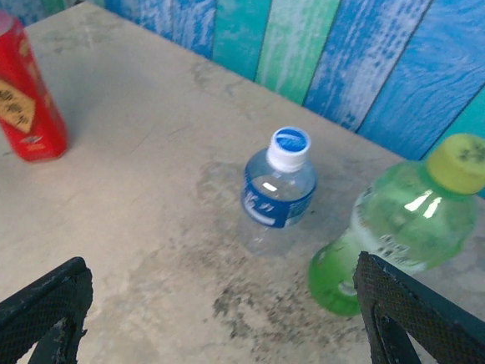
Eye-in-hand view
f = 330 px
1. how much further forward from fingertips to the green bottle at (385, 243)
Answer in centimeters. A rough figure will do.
The green bottle at (385, 243): 9 cm.
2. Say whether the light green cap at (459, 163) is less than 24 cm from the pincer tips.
yes
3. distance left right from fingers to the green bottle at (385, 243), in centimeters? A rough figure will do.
About 11 cm to the right, I think.
